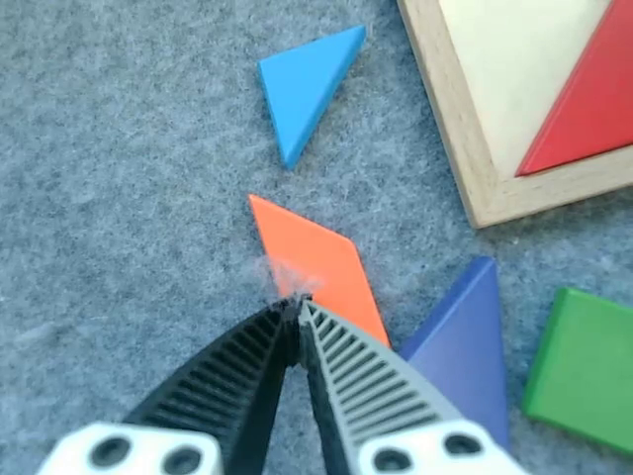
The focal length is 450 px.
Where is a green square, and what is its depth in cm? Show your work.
Location: (579, 390)
Endpoints: (575, 430), (617, 305)
Size in pixels = sqrt((617 - 575)^2 + (430 - 305)^2) = 132 px
Actual size: about 3.4 cm
Depth = focal length * actual size / size in pixels = 450 * 3.4 / 132 = 11.6 cm
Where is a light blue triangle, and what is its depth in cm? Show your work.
Location: (302, 78)
Endpoints: (260, 60), (330, 99)
Size in pixels = sqrt((330 - 260)^2 + (99 - 60)^2) = 80 px
Actual size: about 2.5 cm
Depth = focal length * actual size / size in pixels = 450 * 2.5 / 80 = 14.1 cm
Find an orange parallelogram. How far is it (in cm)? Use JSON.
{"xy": [302, 246], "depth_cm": 12.9}
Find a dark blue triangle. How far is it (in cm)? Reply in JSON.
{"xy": [456, 348], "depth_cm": 11.6}
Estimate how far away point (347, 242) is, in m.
0.127
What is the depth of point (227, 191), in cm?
14.4
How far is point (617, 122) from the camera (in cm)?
11.8
